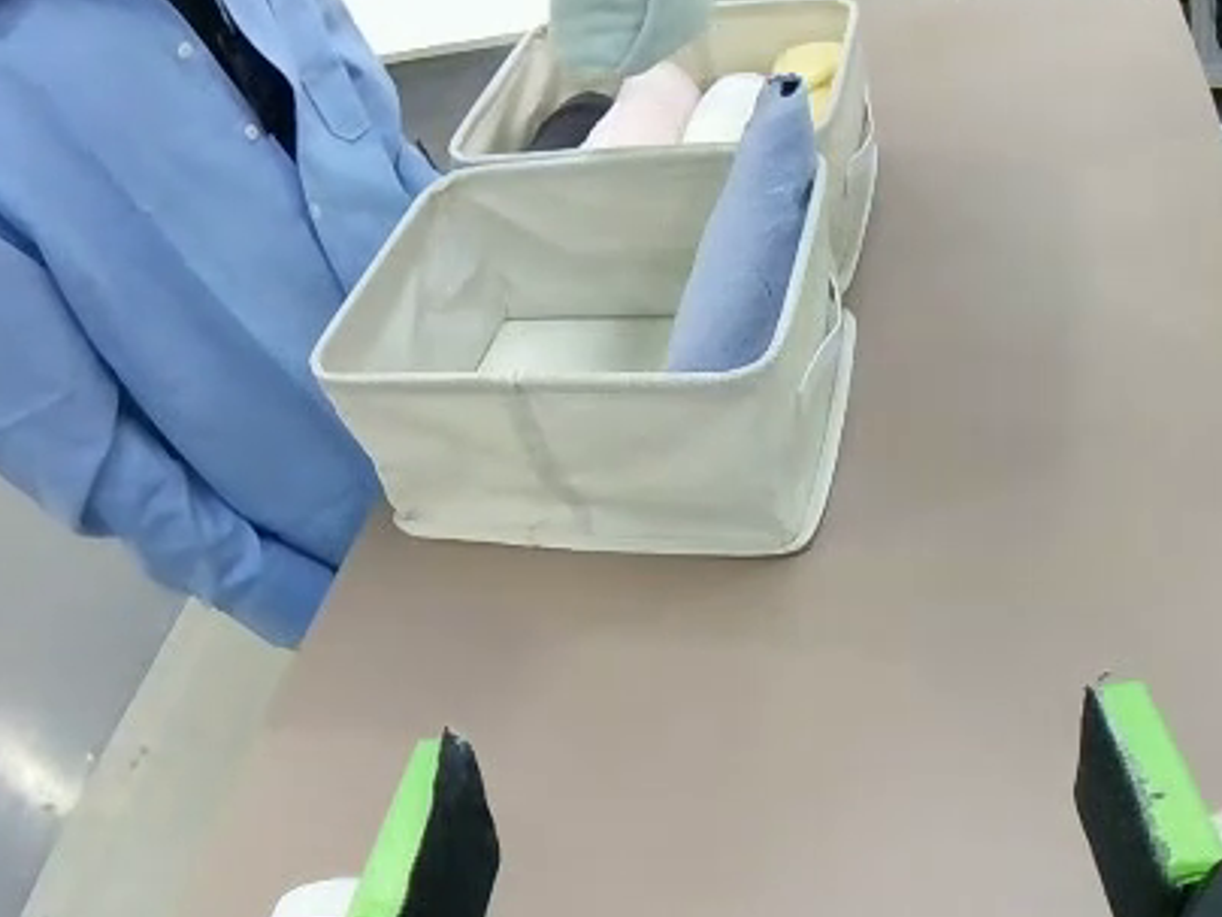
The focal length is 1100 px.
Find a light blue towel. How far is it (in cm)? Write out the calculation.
Location: (751, 237)
Edges: (712, 216), (798, 245)
Span in pixels = √((798 − 712)² + (245 − 216)²) = 91 px
Actual span ≈ 5.4 cm
Distance = focal length × actual span / span in pixels = 1100 × 5.4 / 91 = 65.3 cm
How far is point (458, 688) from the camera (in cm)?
60.7
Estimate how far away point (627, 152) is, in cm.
71.0
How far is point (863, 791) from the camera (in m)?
0.512
